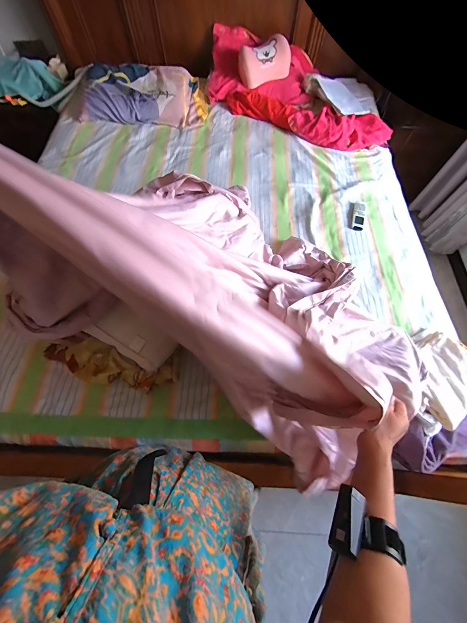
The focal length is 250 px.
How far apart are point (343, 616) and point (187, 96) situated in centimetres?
186.9

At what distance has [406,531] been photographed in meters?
1.235

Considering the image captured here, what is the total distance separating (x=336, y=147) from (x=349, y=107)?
26.9 centimetres

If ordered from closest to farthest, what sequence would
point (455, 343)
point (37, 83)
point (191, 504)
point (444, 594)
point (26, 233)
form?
point (191, 504) < point (26, 233) < point (455, 343) < point (444, 594) < point (37, 83)

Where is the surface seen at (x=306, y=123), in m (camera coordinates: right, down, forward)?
(0.368, -0.948, 1.252)

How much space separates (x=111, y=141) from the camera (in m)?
1.288

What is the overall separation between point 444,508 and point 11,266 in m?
1.900

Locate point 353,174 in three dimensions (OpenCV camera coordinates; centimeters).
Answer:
(57.1, -65.0, 117.8)

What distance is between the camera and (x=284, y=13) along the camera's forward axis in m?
1.300

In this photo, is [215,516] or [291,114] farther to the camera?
[291,114]

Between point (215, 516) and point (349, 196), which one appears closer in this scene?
point (215, 516)

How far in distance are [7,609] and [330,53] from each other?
2.223 metres

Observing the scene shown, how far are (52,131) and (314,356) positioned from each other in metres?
1.796

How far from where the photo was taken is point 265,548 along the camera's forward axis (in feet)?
3.592

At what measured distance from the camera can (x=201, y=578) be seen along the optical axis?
0.690 feet

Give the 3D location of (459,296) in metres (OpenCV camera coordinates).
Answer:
(1.478, -0.096, 1.619)

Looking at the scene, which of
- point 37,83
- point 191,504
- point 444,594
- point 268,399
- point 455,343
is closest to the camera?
point 191,504

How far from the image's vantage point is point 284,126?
128.8 cm

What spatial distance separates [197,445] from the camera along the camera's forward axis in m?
0.708

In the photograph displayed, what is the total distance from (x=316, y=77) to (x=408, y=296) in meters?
1.289

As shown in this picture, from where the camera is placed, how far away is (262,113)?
1323 millimetres

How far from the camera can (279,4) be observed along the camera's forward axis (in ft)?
4.185

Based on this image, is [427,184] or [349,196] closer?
[349,196]
